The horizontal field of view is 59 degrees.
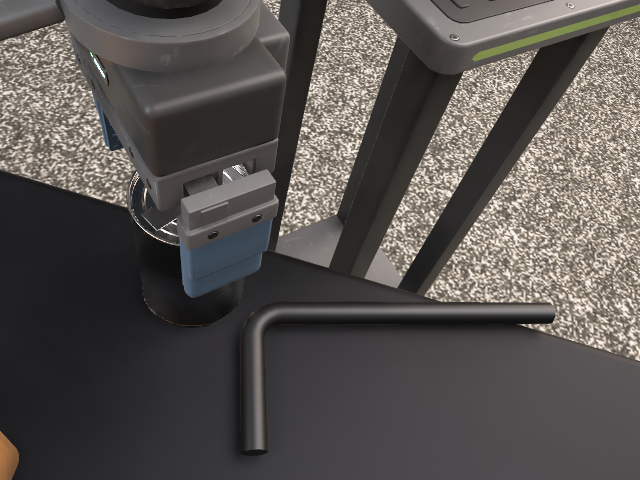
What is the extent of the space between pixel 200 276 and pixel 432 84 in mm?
171

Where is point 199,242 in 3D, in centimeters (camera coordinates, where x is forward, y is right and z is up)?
(22.9, -4.8, -0.1)

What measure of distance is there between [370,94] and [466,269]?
1.957 ft

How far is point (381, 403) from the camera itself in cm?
37.0

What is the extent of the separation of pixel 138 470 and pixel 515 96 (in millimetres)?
373

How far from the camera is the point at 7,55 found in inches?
57.50

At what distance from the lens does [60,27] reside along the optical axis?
1552 millimetres

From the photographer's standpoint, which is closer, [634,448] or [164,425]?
[164,425]

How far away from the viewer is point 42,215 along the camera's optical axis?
402 mm

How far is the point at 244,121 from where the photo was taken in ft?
0.685

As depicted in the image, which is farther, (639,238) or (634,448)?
(639,238)

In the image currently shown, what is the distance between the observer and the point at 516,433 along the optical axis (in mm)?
375

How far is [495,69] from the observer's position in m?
1.794

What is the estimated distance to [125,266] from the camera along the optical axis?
0.392m

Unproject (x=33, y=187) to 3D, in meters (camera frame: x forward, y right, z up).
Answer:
(0.414, -0.208, 0.038)

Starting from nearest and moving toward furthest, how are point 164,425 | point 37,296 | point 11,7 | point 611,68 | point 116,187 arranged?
1. point 11,7
2. point 164,425
3. point 37,296
4. point 116,187
5. point 611,68

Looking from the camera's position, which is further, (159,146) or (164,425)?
(164,425)

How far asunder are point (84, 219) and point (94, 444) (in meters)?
0.159

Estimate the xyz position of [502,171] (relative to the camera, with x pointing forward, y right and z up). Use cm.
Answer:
(49.9, 16.0, 6.0)

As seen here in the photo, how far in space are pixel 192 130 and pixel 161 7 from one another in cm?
4.0

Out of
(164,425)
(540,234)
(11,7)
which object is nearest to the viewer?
(11,7)

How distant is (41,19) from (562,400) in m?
0.379

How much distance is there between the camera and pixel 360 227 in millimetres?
448
